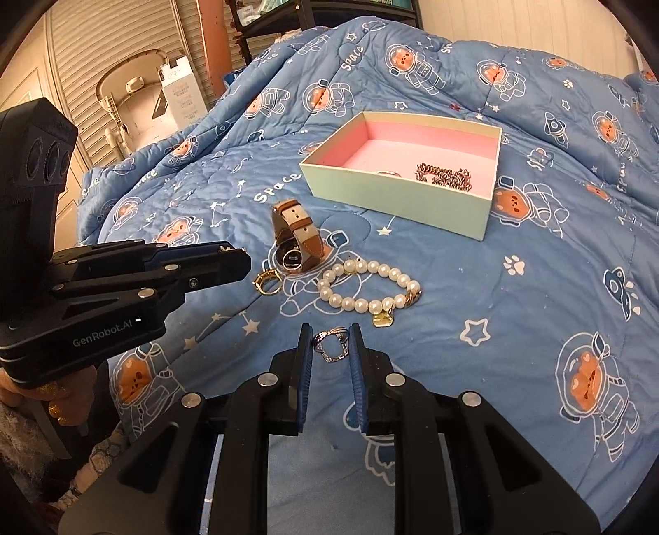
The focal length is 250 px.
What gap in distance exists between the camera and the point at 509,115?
1.029 ft

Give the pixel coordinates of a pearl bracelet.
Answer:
[368, 288]

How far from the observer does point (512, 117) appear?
1.017 feet

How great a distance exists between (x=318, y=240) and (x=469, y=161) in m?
0.228

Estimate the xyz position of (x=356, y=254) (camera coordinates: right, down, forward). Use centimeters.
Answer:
(2.4, -1.0, 21.6)

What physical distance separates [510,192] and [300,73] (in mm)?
454

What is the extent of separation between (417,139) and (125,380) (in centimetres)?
43.3

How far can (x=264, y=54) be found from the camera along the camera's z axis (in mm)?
504

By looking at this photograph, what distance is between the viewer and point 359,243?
226 mm

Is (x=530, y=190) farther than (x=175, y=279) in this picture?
Yes

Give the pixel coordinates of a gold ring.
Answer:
[268,282]

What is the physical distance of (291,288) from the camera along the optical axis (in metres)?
0.200

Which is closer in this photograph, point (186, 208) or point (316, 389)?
point (316, 389)

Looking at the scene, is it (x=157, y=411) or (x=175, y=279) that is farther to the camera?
(x=157, y=411)

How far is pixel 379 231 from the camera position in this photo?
9.08 inches

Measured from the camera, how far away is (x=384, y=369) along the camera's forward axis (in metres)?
0.089

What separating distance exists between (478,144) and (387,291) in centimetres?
23.5

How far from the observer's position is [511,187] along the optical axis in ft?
0.747

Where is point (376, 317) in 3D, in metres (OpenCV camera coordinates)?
(0.032, 0.035, 0.167)
